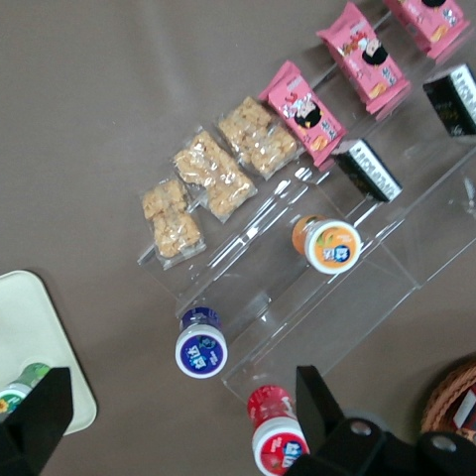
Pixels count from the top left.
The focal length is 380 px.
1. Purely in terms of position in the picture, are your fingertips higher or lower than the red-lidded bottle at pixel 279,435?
The fingertips are higher in the picture.
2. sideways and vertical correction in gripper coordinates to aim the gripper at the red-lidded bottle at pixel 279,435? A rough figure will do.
In the gripper's frame, pointing the fingers straight at the red-lidded bottle at pixel 279,435 calls for a shift of 7 centimetres to the right and 15 centimetres down.
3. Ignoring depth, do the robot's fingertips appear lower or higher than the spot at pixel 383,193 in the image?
In the image, the robot's fingertips appear lower than the spot at pixel 383,193.
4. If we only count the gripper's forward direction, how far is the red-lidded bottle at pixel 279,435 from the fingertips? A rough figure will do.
I'd say 18 centimetres.
